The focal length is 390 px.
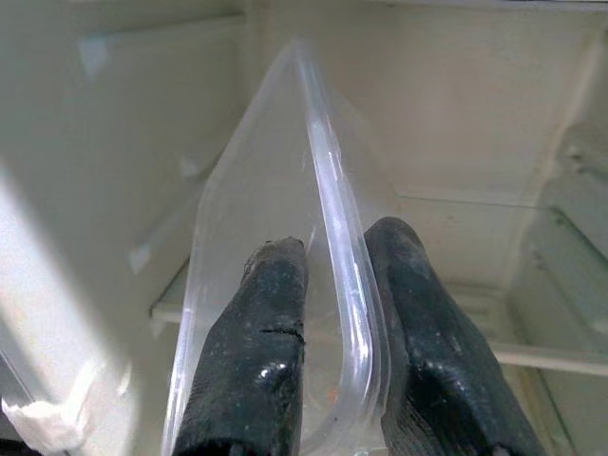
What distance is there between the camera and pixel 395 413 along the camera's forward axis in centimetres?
6.4

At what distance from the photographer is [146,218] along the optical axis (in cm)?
26.8

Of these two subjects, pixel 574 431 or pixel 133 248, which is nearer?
pixel 133 248

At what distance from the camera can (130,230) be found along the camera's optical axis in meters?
0.25

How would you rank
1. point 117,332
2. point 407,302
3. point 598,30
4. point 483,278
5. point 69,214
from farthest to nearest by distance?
point 483,278, point 598,30, point 117,332, point 69,214, point 407,302

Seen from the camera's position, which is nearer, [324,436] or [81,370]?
[324,436]

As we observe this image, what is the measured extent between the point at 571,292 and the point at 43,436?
44.1cm

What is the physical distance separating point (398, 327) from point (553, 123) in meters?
0.42

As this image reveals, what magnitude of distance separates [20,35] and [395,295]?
0.19 metres

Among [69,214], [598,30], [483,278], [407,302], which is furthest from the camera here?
[483,278]

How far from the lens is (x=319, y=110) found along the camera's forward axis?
0.356 feet

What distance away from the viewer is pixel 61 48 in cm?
18.3

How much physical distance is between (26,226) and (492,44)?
15.86 inches

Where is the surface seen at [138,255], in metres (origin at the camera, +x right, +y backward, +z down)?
(-0.113, -0.260, 0.021)

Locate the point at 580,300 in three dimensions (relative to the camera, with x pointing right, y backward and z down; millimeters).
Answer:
(265, -362, 73)

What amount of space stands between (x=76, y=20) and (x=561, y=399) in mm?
497

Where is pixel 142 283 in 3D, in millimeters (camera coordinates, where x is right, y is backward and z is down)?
(-112, -266, 42)

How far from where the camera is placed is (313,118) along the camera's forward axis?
107 millimetres

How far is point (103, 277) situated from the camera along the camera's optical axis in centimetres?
22.8

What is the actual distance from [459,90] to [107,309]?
14.65 inches

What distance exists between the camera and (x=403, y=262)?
7.2cm

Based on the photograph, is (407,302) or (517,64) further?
(517,64)

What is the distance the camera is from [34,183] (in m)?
0.17
